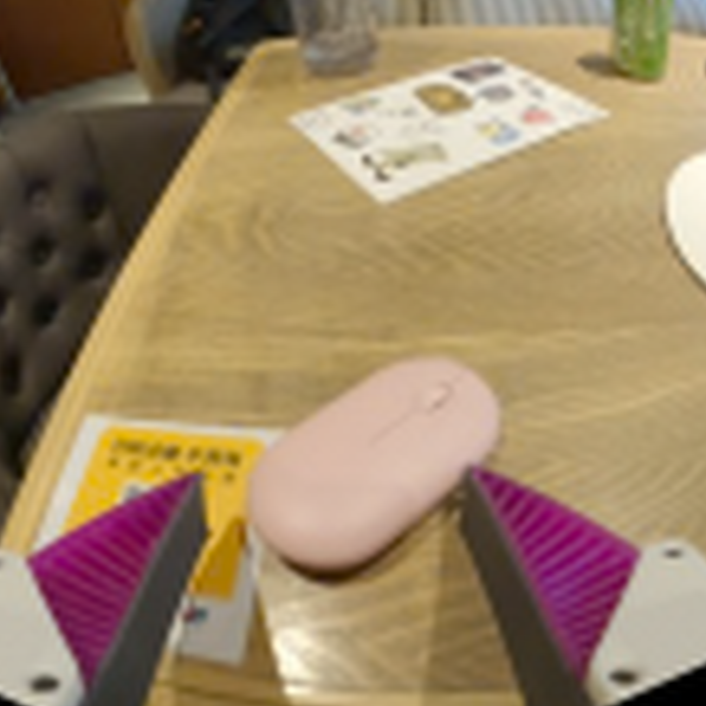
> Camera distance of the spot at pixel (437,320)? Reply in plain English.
Approximately 0.270m.
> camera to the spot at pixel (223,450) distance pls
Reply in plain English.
The camera is 0.235m from the spot at pixel (223,450).
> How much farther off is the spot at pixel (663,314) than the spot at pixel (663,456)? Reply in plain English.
The gap is 0.048m.
